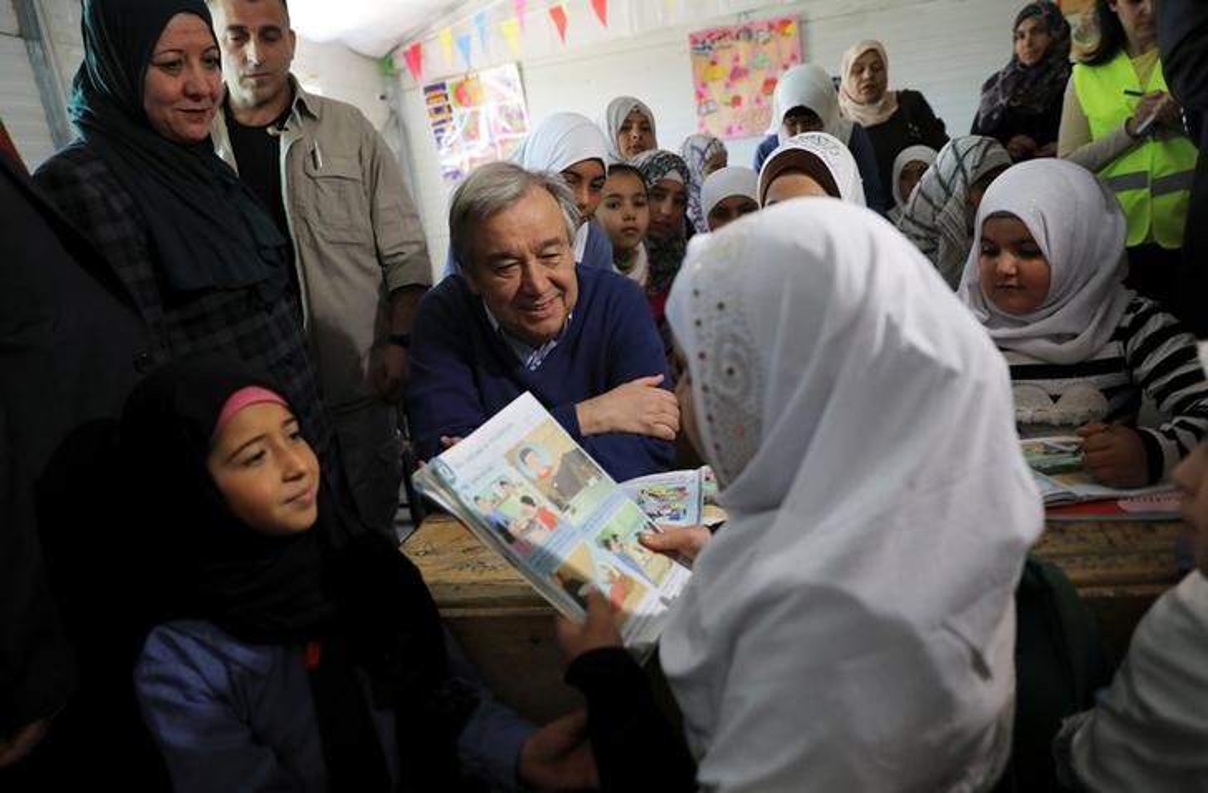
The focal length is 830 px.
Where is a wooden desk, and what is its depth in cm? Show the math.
Position in the image: (536, 654)
Edges: (443, 614), (1173, 568)
Apparent span = sqrt((1173 - 443)^2 + (614 - 568)^2) = 731 px
True span: about 92.7 cm
Depth = focal length * true span / apparent span = 830 * 92.7 / 731 = 105.3 cm
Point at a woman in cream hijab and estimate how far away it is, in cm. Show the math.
Position in the image: (885, 108)
Edges: (848, 47), (900, 204)
Apparent span = sqrt((900 - 848)^2 + (204 - 47)^2) = 165 px
True span: about 56.9 cm
Depth = focal length * true span / apparent span = 830 * 56.9 / 165 = 286.2 cm
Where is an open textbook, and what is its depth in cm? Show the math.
Position in the image: (556, 516)
Edges: (463, 440), (666, 606)
Apparent span = sqrt((666 - 463)^2 + (606 - 440)^2) = 262 px
True span: about 31.3 cm
Depth = focal length * true span / apparent span = 830 * 31.3 / 262 = 99.2 cm
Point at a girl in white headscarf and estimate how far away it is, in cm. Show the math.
Position in the image: (1082, 324)
Edges: (1003, 175), (1159, 476)
Apparent span = sqrt((1159 - 1003)^2 + (476 - 175)^2) = 339 px
True span: about 54.6 cm
Depth = focal length * true span / apparent span = 830 * 54.6 / 339 = 133.7 cm
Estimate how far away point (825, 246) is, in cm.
69.5
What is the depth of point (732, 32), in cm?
382.7
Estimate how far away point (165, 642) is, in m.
1.007
